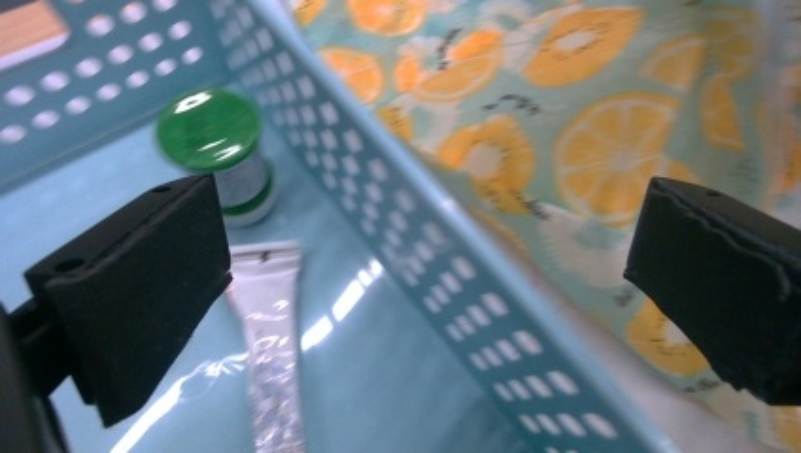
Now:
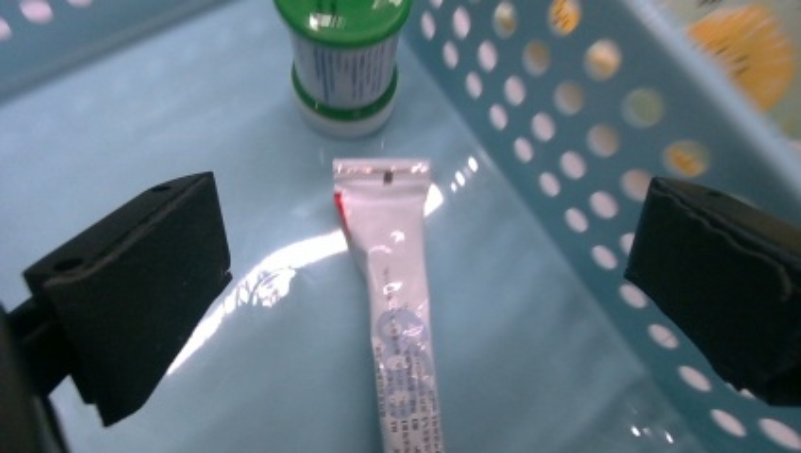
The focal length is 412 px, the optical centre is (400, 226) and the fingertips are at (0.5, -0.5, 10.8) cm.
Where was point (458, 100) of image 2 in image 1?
[325, 190]
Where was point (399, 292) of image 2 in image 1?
[270, 348]
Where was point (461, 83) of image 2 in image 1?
[321, 179]
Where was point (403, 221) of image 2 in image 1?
[275, 291]
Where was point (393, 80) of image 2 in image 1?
[269, 179]
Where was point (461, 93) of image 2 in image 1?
[325, 185]
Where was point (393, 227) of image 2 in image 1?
[268, 297]
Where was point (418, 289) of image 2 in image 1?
[287, 344]
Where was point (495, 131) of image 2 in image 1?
[349, 213]
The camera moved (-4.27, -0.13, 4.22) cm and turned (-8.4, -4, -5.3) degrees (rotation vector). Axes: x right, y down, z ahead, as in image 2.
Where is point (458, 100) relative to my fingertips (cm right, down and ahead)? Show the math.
Same point in image 1: (325, 190)
Lens distortion: small
Without the rotation = (325, 190) rotated by (8.4, 4, 5.3) degrees = (359, 123)
Shift in x = 359 - 458 = -99 px
Pixels from centre = 359 - 400 = -41 px
Depth = (focal length · move right - pixels from centre · move ahead) / shift = (412 · (-4.27) - (-41) · 4.22) / (-99) = (-1759.24 - (-173.02)) / (-99) = -1586.22 / (-99) = 16.0 cm
Right of the camera = (x - centre x) · depth / focal length = (458 - 400) · 16.0 / 412 = 2.3 cm
Down from the camera = (y - centre y) · depth / focal length = (100 - 226) · 16.0 / 412 = -4.9 cm
From the fingertips = (right, down, depth) - fingertips = (2.3, -4.9, 16.0) - (0.5, -0.5, 10.8) = (1.8, -4.4, 5.2) cm
Between the fingers? no
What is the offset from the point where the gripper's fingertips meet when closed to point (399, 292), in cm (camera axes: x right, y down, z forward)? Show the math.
Same point in image 1: (270, 348)
Lens distortion: small
Without the rotation = (270, 348) rotated by (8.4, 4, 5.3) degrees = (297, 272)
Shift in x = 297 - 399 = -102 px
Pixels from centre = 297 - 400 = -103 px
Depth = (focal length · move right - pixels from centre · move ahead) / shift = (412 · (-4.27) - (-103) · 4.22) / (-102) = (-1759.24 - (-434.66)) / (-102) = -1324.58 / (-102) = 13.0 cm
Right of the camera = (x - centre x) · depth / focal length = (399 - 400) · 13.0 / 412 = 0.0 cm
Down from the camera = (y - centre y) · depth / focal length = (292 - 226) · 13.0 / 412 = 2.1 cm
From the fingertips = (right, down, depth) - fingertips = (0.0, 2.1, 13.0) - (0.5, -0.5, 10.8) = (-0.5, 2.6, 2.2) cm
Between the fingers? no
